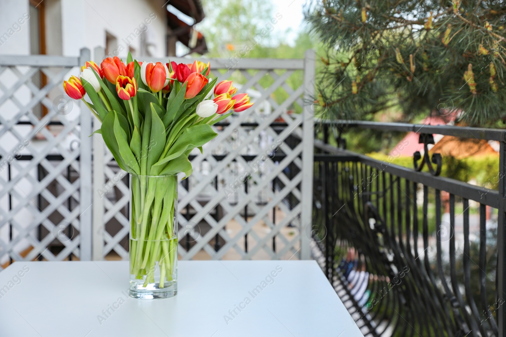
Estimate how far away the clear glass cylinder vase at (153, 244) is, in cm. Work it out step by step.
Opposite edges: (153, 175), (153, 298)
True size ≈ 29.2 cm
Size in pixels = 298 − 175 = 123 px
Focal length ≈ 410 px
Depth = focal length × true size ÷ size in pixels = 410 × 29.2 ÷ 123 = 97.3 cm
